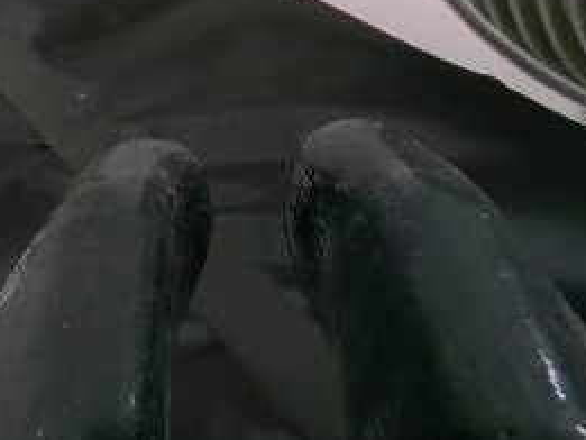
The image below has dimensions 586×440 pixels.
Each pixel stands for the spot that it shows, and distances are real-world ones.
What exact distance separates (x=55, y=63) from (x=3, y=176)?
0.062m

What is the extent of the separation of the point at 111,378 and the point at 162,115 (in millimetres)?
188

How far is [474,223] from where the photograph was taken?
0.074 meters

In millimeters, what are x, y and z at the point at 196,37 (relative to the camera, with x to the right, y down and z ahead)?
(-30, -58, 280)

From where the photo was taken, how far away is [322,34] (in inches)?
10.77

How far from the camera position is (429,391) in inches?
2.59

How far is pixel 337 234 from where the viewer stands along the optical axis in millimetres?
86

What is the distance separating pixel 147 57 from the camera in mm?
272

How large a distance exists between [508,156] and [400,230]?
154mm

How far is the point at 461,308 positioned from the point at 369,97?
182 millimetres

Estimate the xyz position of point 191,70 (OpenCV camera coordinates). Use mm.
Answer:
(-30, -44, 262)

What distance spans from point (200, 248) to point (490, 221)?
33mm

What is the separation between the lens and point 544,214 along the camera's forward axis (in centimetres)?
20.5

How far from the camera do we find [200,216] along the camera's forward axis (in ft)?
0.314

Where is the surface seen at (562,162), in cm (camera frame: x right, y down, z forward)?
(6.2, -1.4, 22.1)

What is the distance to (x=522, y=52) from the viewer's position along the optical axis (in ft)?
0.929

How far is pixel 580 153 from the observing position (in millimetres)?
224
